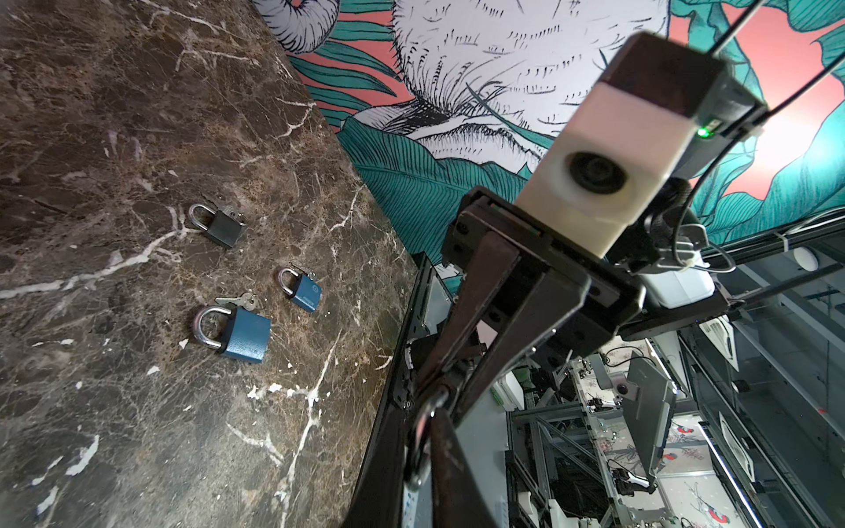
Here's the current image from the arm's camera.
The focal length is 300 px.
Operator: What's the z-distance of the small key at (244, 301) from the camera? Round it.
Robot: 0.32 meters
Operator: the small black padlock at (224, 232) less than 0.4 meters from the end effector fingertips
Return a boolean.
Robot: True
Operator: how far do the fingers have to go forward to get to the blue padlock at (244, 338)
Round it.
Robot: 0.17 meters
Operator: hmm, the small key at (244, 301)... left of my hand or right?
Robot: Left
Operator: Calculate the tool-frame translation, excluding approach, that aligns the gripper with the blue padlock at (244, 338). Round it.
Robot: Left 0.16 meters, down 0.11 meters
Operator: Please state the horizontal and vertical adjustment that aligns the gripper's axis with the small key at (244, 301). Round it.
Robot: Left 0.18 meters, down 0.10 meters
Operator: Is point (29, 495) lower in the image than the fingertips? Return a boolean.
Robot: True
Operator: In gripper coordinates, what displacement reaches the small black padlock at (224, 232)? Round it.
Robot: Left 0.20 meters, down 0.04 meters, forward 0.24 meters
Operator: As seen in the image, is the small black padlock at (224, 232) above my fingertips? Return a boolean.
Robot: True
